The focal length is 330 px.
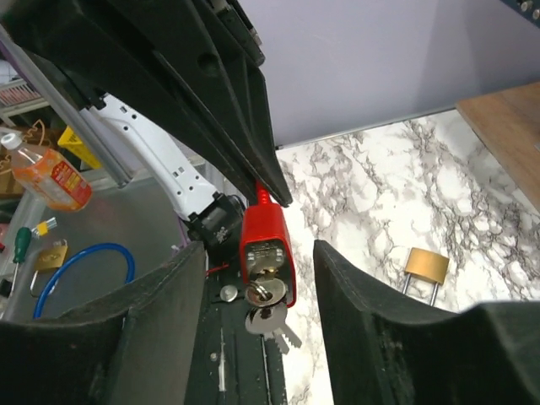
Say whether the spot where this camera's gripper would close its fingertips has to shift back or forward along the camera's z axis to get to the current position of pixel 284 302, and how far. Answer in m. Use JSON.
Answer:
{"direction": "back", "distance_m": 0.034}

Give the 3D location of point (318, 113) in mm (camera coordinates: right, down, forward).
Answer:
(106, -207, 756)

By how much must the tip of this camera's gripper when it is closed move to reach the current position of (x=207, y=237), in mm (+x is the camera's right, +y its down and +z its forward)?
(-90, 30, 348)

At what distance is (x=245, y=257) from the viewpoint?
118 mm

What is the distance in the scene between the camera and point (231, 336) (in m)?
0.520

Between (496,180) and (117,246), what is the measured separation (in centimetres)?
73.5

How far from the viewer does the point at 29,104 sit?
2.026m

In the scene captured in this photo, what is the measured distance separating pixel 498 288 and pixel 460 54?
479 millimetres

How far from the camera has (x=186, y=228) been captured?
26.00 inches

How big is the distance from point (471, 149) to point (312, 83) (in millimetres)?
343

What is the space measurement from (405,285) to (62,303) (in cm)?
61.3

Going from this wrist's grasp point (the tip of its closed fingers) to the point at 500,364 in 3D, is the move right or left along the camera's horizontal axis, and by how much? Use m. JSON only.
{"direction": "right", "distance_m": 0.030}

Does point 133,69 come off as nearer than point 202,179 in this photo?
Yes

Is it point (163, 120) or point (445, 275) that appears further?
point (445, 275)

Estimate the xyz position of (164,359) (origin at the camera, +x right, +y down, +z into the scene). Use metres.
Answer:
(-0.030, 0.043, 0.091)

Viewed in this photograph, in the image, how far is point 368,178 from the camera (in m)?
0.656

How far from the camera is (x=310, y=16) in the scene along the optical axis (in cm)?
59.0

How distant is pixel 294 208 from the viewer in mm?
648

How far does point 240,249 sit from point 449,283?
0.482 metres

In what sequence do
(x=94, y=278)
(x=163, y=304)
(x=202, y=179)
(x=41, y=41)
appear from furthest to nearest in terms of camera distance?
1. (x=94, y=278)
2. (x=202, y=179)
3. (x=41, y=41)
4. (x=163, y=304)

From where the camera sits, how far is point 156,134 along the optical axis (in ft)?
1.457

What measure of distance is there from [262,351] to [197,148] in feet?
1.397

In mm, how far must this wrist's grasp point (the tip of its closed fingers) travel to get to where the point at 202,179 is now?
356

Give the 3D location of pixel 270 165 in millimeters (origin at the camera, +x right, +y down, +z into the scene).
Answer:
(-1, -19, 168)

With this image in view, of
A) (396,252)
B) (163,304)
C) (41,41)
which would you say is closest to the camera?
(163,304)

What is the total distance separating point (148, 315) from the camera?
0.079 m
